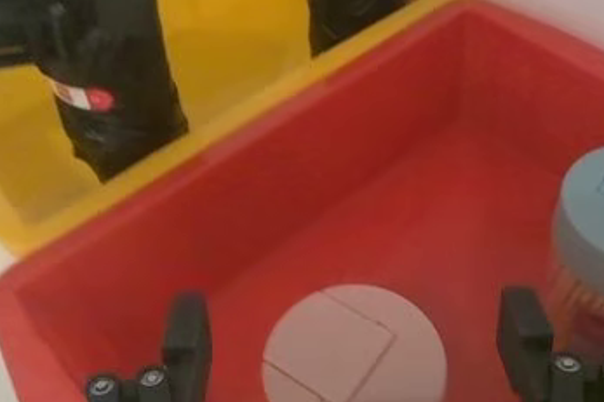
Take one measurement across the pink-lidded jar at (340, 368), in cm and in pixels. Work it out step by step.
Physical size ~ 4.9 cm
Edge pixels: (262, 372), (447, 363)
Size in the image = sqrt((447 - 262)**2 + (372 - 363)**2) = 185 px
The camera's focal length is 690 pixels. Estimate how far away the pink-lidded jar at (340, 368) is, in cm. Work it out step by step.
Distance from the camera = focal length * physical size / size in the image = 690 * 4.9 / 185 = 18.3 cm
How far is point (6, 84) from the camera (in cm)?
37.9
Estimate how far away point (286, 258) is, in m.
0.31
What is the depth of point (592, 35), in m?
0.30
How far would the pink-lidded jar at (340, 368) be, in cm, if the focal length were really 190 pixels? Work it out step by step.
Distance from the camera = focal length * physical size / size in the image = 190 * 4.9 / 185 = 5.0 cm
